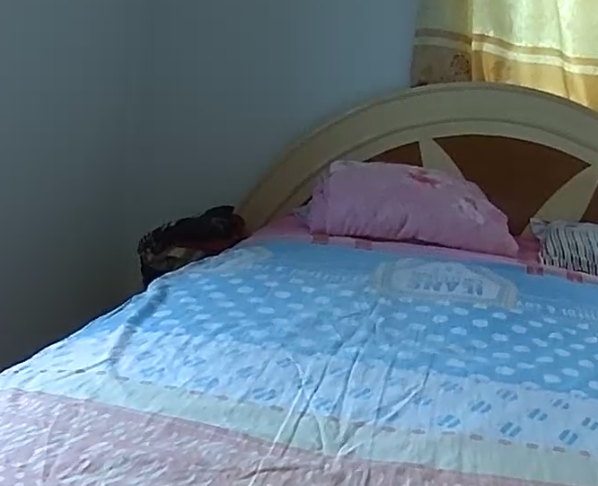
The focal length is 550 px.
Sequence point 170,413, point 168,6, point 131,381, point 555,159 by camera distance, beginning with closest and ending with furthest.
1. point 170,413
2. point 131,381
3. point 555,159
4. point 168,6

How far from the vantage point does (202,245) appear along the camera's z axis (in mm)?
1768

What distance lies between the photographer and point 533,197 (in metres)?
1.83

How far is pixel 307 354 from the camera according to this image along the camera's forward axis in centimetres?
74.9

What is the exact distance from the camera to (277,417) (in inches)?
22.49

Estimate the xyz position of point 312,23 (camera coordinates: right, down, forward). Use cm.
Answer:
(5.7, -83.9, 198.1)

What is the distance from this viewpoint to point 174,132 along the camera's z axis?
2155 mm

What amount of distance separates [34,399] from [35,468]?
15.0 cm

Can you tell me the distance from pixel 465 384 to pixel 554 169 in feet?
4.57

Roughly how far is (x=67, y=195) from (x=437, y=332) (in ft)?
4.53

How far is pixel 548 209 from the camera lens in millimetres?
1826

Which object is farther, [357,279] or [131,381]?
[357,279]

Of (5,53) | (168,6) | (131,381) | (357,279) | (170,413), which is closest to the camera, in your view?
(170,413)

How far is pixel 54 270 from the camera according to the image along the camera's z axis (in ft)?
5.62

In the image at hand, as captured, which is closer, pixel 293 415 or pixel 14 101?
pixel 293 415

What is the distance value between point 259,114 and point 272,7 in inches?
17.10

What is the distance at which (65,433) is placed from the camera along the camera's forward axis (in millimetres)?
493

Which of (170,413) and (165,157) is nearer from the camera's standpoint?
(170,413)

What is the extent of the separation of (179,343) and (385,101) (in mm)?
1425

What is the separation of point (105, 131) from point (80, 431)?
1661 mm

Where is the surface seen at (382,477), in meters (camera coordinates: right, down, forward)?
(0.079, 0.214, 0.472)

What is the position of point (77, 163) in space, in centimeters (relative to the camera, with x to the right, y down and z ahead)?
(-76.0, -30.1, 180.4)

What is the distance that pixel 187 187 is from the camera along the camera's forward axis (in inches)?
85.54
